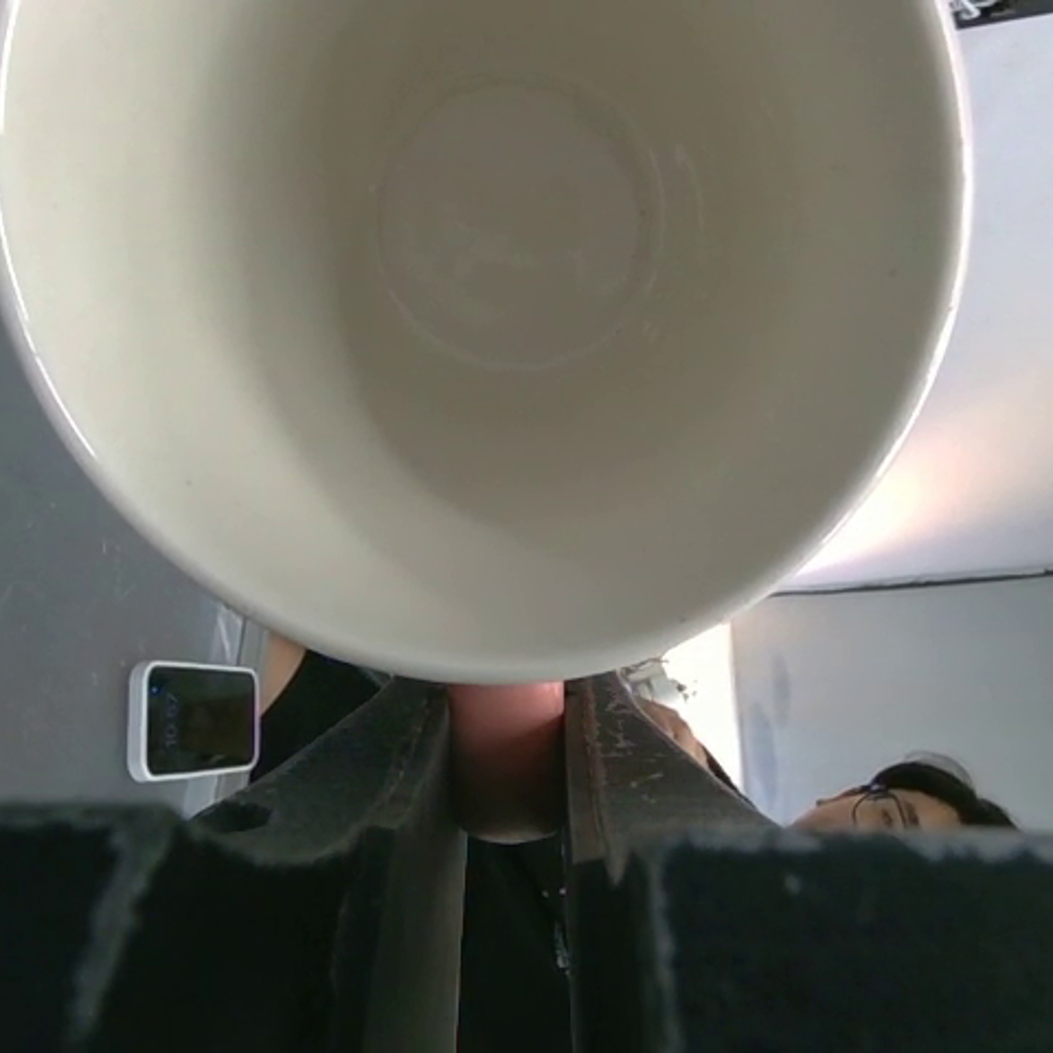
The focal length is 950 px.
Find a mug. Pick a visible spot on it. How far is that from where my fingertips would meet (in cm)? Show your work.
Where the fingertips would meet: at (524, 644), depth ≈ 14.9 cm
Mug: at (479, 273), depth ≈ 11.9 cm
Forward = object depth − fingertip depth = 11.9 − 14.9 = -3.0 cm
Right of the fingertips ≈ -0.4 cm
Down from the fingertips ≈ -5.0 cm
Straight-line distance = √(forward² + right² + down²) = √((-3.0)² + (-0.4)² + (-5.0)²) = 5.8 cm
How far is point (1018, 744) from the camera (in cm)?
244.8
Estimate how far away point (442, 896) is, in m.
0.092
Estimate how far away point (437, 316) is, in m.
0.120
